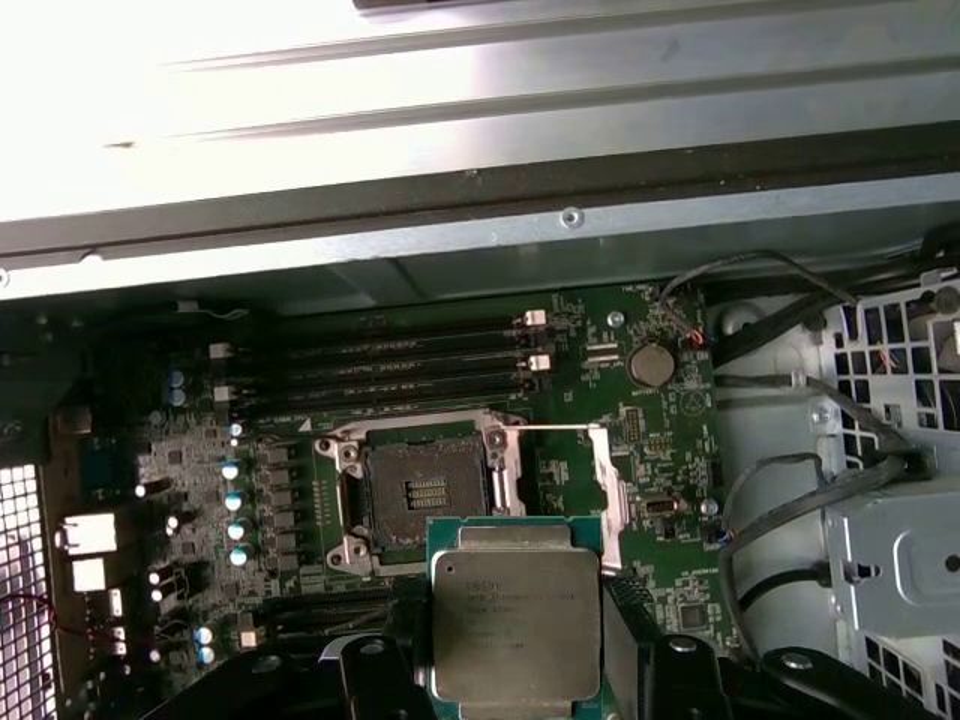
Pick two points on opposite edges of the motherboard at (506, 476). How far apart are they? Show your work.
True size: about 27.9 cm
Edges: (144, 506), (715, 459)
Apparent size = sqrt((715 - 144)^2 + (506 - 459)^2) = 573 px
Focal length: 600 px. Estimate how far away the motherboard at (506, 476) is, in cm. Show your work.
Distance from the camera = focal length * true size / apparent size = 600 * 27.9 / 573 = 29.2 cm
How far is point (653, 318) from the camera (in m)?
0.287
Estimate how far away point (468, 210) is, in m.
0.140
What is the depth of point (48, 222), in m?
0.143
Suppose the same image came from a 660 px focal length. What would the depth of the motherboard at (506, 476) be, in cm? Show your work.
Distance from the camera = focal length * true size / apparent size = 660 * 27.9 / 573 = 32.1 cm
